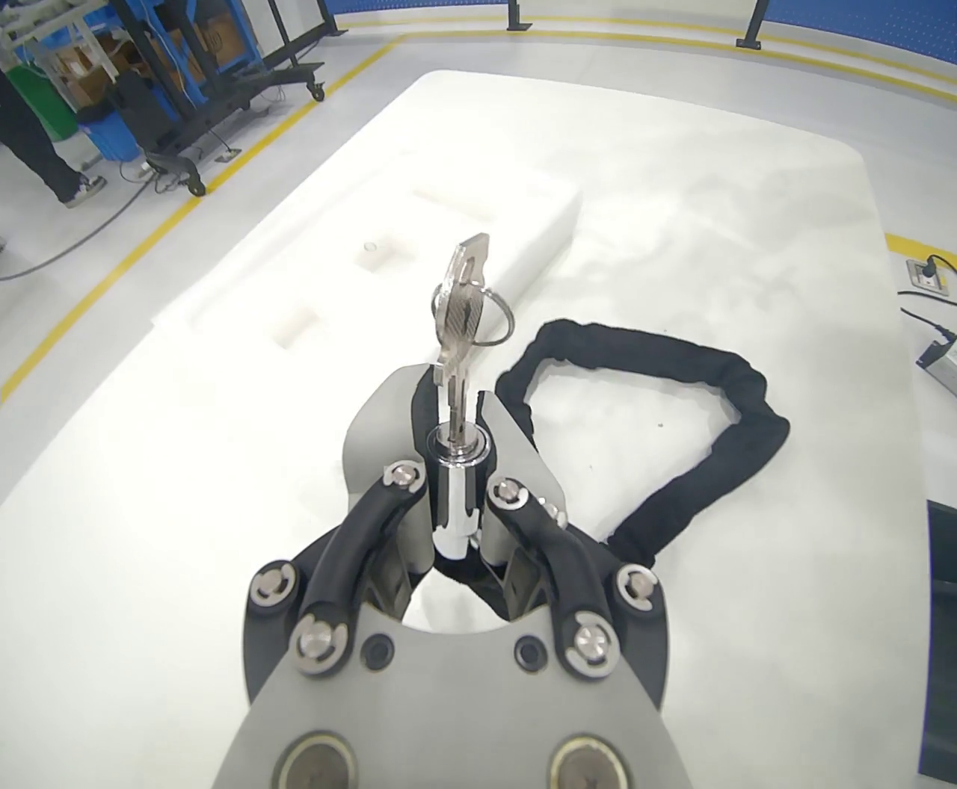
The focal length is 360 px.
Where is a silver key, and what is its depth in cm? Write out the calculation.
Pixel: (460, 296)
Edge pixels: (437, 337), (474, 341)
Span in the image = sqrt((474 - 437)^2 + (341 - 337)^2) = 37 px
Actual span: about 1.0 cm
Distance = focal length * actual span / span in the image = 360 * 1.0 / 37 = 9.7 cm
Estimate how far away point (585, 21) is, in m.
2.084
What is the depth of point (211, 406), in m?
0.266
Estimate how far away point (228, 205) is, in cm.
155.1
